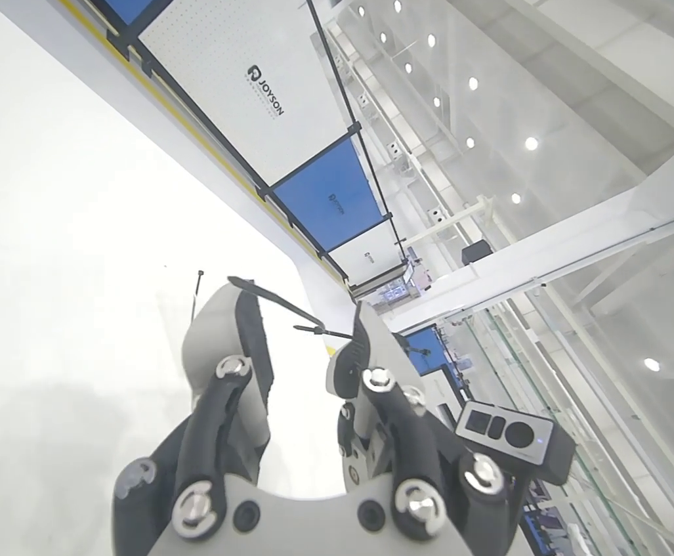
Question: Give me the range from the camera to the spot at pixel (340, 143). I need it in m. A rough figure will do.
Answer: Around 1.8 m

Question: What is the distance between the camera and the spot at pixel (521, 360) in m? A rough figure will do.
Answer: Around 4.3 m

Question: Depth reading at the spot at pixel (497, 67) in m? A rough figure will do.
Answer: Around 3.5 m

